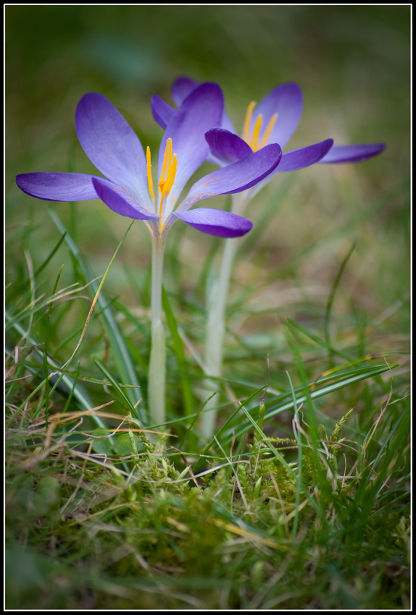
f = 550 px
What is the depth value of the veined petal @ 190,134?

approx. 6.2 inches

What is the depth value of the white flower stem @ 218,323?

approx. 6.9 inches

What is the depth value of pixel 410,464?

approx. 6.2 inches

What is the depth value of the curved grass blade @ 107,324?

approx. 6.8 inches

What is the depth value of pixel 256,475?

approx. 5.9 inches

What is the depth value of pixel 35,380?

approx. 6.6 inches

